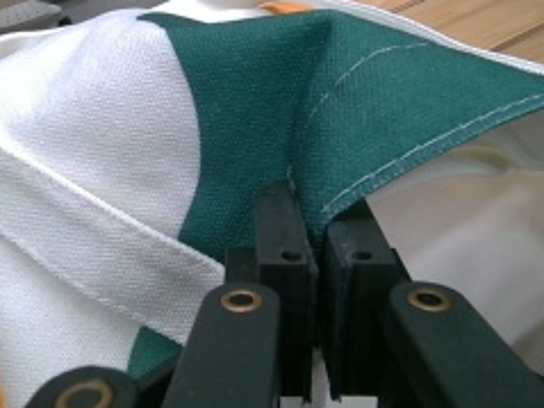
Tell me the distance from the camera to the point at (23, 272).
0.103 m

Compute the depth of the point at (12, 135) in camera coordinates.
0.107 m

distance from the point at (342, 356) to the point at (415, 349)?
0.022 m

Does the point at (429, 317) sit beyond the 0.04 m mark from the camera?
Yes

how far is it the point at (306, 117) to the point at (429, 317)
0.064 m

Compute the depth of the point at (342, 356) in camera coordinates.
0.081 m

